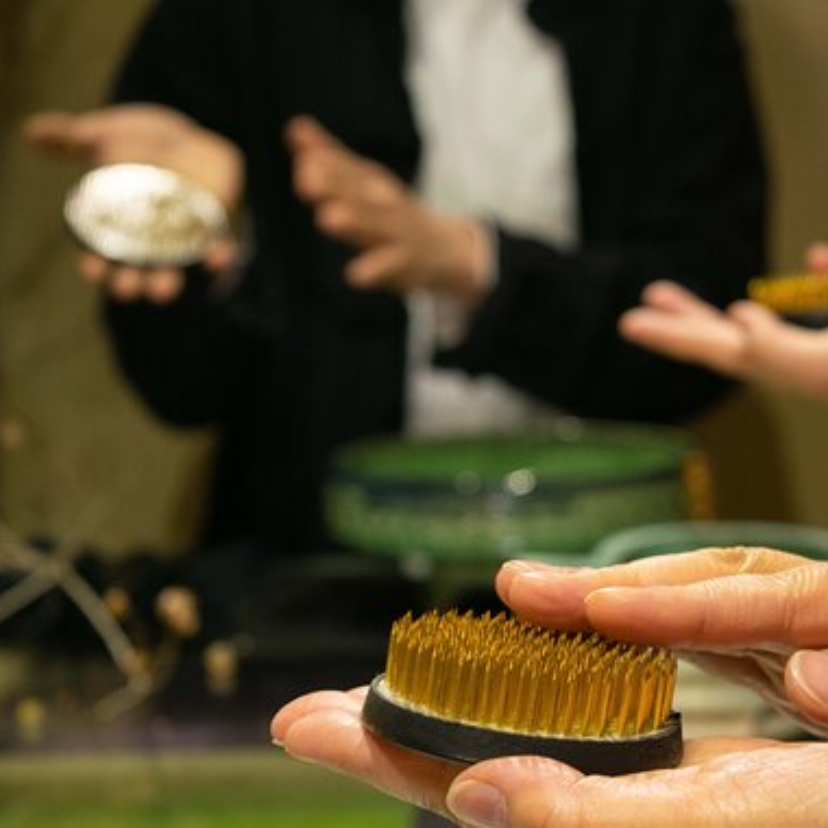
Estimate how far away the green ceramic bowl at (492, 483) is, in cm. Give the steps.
Opposite edges: (324, 511), (705, 480)
Actual size: about 24.5 cm
Apparent size = sqrt((705 - 324)^2 + (511 - 480)^2) = 382 px
Focal length: about 1570 px
Depth = focal length * actual size / apparent size = 1570 * 24.5 / 382 = 100.7 cm
